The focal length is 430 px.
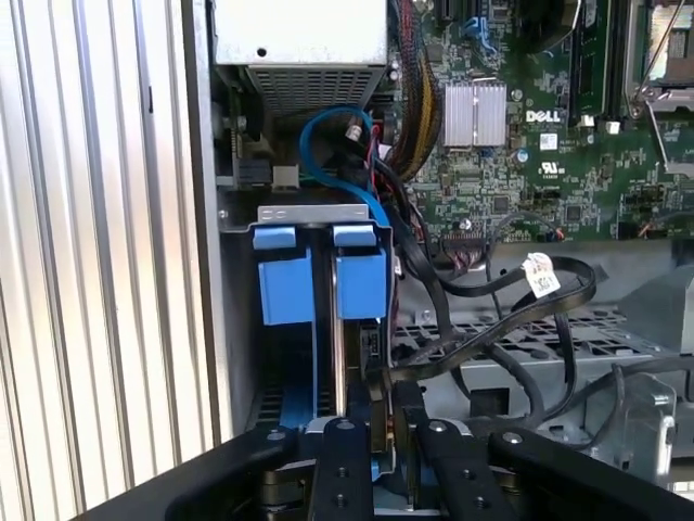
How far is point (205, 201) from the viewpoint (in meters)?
0.157

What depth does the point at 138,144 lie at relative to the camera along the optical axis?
1.015 feet

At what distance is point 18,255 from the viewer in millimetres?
312

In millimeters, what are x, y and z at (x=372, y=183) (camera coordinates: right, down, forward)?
(12, -41, 217)

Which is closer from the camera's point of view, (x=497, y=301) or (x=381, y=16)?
(x=381, y=16)

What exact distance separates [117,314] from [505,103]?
32.4 centimetres

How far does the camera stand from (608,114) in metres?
0.301

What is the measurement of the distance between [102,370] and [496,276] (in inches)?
12.48

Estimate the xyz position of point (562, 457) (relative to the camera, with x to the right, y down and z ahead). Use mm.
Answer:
(47, 42, 92)

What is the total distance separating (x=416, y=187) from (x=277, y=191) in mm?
125

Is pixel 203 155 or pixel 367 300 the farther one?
pixel 367 300

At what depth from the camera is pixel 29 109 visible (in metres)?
0.298

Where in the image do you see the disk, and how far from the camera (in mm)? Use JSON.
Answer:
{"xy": [338, 327], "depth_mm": 184}

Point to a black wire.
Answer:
(467, 345)

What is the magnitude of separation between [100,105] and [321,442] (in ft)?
0.996

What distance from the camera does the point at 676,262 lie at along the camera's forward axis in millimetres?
348

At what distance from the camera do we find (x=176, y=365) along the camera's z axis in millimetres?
336

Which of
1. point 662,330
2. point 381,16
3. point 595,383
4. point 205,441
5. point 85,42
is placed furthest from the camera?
point 205,441

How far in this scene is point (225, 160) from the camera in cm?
17.0
